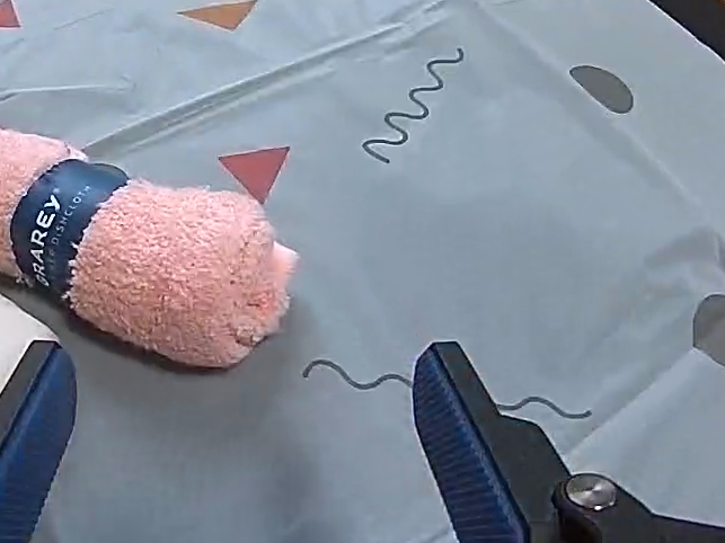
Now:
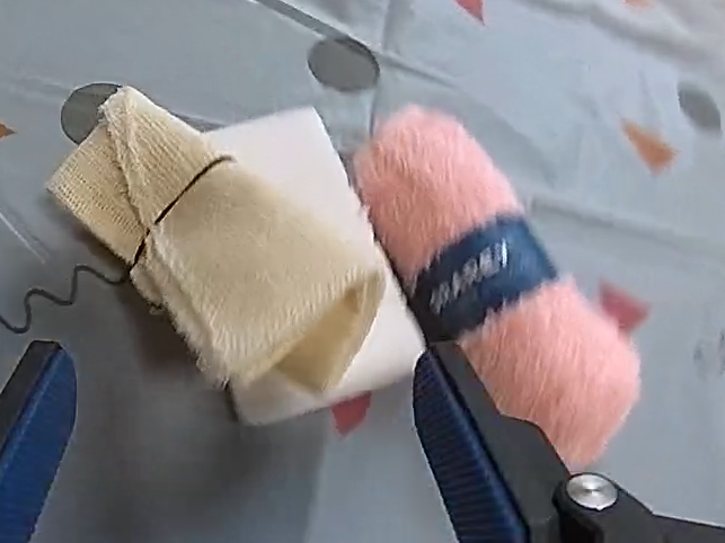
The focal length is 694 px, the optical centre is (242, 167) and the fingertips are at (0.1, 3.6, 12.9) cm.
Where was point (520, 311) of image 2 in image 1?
[89, 240]
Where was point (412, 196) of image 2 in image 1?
out of view
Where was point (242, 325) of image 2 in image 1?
out of view
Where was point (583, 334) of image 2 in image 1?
[161, 216]
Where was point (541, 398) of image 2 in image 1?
[152, 296]
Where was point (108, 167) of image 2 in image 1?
out of view
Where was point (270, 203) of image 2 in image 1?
out of view
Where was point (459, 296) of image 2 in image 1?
[45, 262]
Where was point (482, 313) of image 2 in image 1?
[67, 262]
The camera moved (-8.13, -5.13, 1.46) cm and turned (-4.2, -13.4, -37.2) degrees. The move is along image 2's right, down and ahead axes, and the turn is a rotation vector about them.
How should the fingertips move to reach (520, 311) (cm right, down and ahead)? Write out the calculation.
Match in image 1: (89, 240)
Lens distortion: too large to triangulate
Depth by eye ≈ 19.0 cm
Right of the camera ≈ 8.2 cm
Down from the camera ≈ 4.2 cm
Offset = (right, down, depth) - fingertips = (8.2, 4.2, 19.0) - (0.1, 3.6, 12.9) = (8.1, 0.6, 6.1) cm
Between the fingers? no
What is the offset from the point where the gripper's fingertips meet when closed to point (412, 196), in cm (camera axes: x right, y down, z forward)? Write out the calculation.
Match in image 1: out of view, so can't triangulate
Depth by eye ≈ 21.6 cm
Right of the camera = (x - centre x) * depth / focal length = (412 - 242) * 21.6 / 694 = 5.3 cm
Down from the camera = (y - centre y) * depth / focal length = (196 - 167) * 21.6 / 694 = 0.9 cm
Offset = (right, down, depth) - fingertips = (5.3, 0.9, 21.6) - (0.1, 3.6, 12.9) = (5.2, -2.7, 8.7) cm
Between the fingers? no
